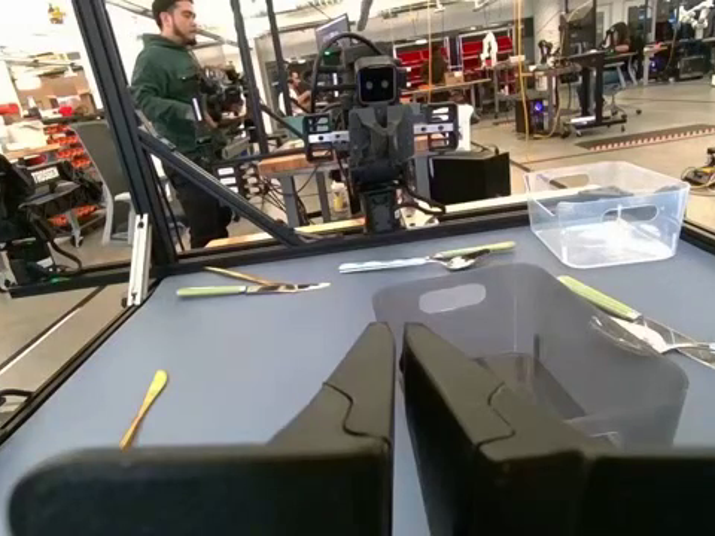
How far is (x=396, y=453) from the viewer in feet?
1.101

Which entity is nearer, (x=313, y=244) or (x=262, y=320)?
(x=262, y=320)

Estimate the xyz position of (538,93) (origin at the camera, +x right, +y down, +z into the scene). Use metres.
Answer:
(1.858, -1.801, 5.033)

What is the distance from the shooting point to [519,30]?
4780mm

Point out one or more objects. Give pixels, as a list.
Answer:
- person [175,104]

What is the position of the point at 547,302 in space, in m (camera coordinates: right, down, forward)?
(0.149, 0.027, 0.386)

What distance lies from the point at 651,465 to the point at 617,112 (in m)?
6.225

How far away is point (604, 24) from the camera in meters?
4.999

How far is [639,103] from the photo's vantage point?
5659 millimetres

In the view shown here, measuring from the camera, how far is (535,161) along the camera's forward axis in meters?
4.426

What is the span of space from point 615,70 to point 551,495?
6267 mm

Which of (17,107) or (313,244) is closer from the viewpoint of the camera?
(313,244)

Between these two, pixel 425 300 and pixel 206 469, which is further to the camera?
pixel 425 300

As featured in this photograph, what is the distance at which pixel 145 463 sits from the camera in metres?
0.036

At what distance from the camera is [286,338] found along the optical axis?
0.518 meters

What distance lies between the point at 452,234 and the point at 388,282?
0.584 feet

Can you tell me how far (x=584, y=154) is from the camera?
4.414 m

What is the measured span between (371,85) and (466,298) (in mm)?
307
